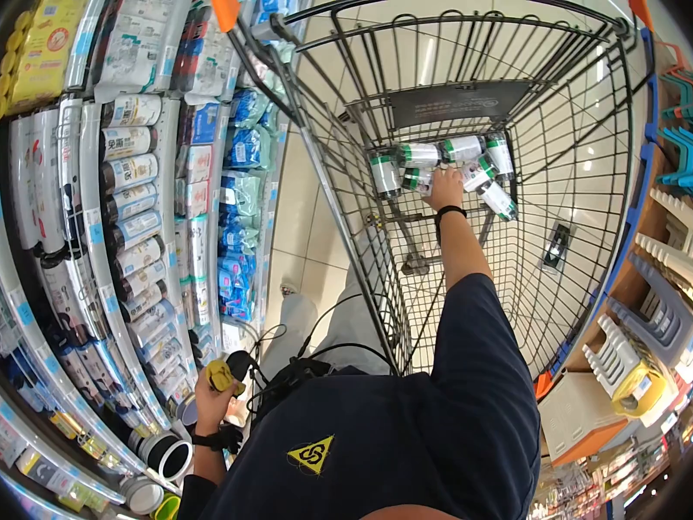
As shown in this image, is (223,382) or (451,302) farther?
(223,382)

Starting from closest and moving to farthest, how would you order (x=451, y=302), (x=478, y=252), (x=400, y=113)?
1. (x=451, y=302)
2. (x=478, y=252)
3. (x=400, y=113)

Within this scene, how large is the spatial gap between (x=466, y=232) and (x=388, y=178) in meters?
0.334

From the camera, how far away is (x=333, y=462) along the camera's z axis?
0.214 m

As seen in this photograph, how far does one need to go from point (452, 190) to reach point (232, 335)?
1194 millimetres

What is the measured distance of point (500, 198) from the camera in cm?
65.5

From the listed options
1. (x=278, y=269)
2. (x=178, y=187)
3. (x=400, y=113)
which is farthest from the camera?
(x=278, y=269)

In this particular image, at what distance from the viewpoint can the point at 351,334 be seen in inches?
24.07

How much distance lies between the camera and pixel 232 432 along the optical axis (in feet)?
1.419

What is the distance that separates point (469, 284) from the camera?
362mm

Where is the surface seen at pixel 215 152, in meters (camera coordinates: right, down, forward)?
(-0.440, -0.361, 0.765)

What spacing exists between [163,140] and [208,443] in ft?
2.358

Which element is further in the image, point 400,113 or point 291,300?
point 291,300

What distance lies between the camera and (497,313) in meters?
0.306

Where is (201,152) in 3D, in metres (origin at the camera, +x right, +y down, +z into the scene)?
(-0.459, -0.335, 0.700)

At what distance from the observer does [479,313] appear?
305 mm

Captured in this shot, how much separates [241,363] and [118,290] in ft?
1.290

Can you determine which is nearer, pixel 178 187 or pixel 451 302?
pixel 451 302

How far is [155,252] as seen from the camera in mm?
603

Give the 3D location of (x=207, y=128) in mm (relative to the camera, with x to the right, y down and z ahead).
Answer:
(-441, -415, 686)

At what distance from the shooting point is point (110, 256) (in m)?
0.459

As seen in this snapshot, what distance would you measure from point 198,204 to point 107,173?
1.310 feet

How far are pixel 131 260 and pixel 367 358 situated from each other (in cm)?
65.4
